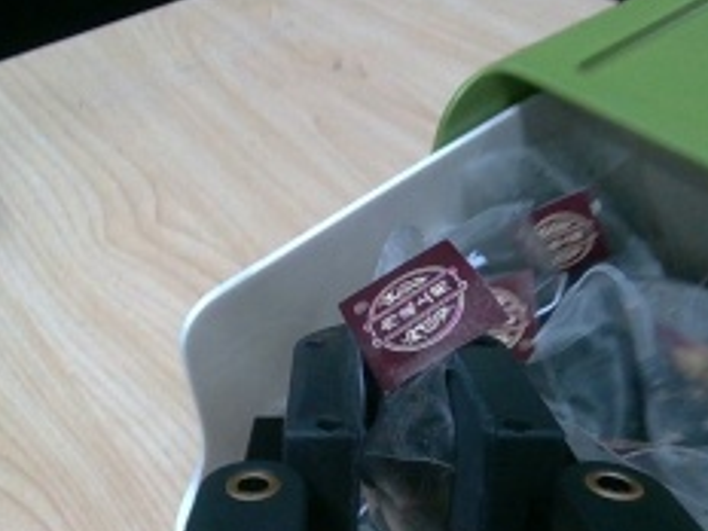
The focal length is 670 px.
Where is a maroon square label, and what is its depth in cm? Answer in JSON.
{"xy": [425, 309], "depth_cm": 9.9}
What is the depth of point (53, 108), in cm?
37.5
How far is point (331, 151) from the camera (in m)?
0.345
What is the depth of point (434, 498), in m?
0.091
